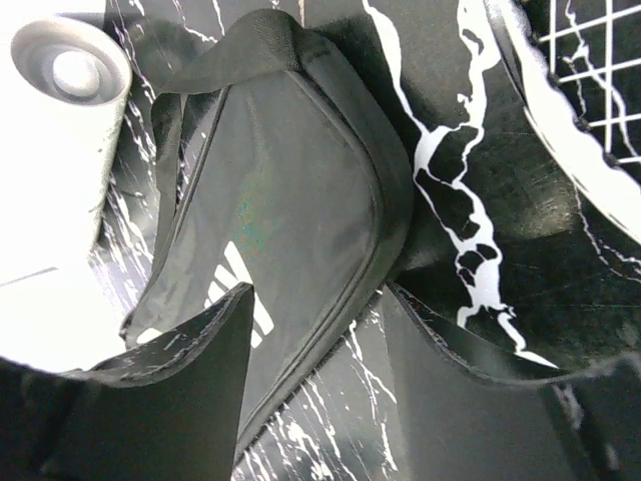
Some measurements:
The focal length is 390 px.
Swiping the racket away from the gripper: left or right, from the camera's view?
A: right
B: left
A
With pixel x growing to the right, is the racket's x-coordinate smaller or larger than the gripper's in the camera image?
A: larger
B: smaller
A
